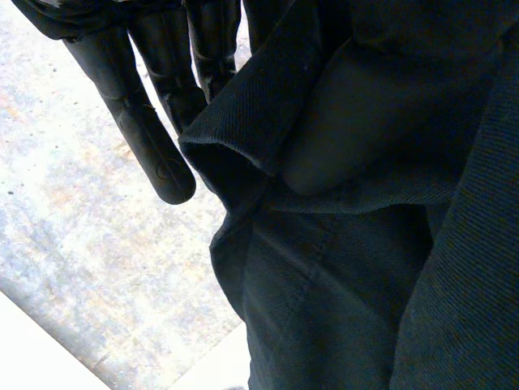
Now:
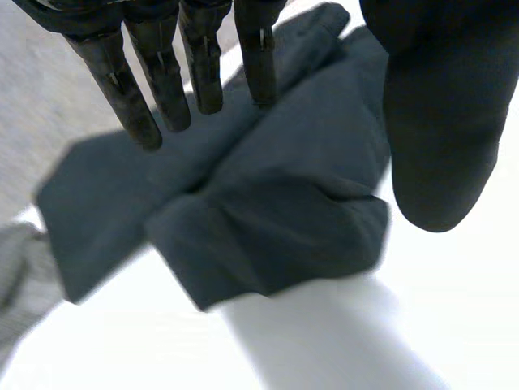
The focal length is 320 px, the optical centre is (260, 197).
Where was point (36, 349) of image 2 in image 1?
out of view
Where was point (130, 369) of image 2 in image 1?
out of view
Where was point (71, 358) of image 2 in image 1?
out of view
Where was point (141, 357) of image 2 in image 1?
out of view
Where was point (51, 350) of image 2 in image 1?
out of view
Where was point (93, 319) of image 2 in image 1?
out of view
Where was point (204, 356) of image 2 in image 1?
out of view
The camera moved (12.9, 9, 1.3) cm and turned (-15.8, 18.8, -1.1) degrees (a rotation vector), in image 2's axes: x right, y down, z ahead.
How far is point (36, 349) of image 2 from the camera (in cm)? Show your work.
In image 1: out of view, so can't triangulate
Depth by eye ~ 29.0 cm
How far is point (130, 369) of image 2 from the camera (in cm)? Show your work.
In image 1: out of view, so can't triangulate
Depth by eye ~ 23.5 cm
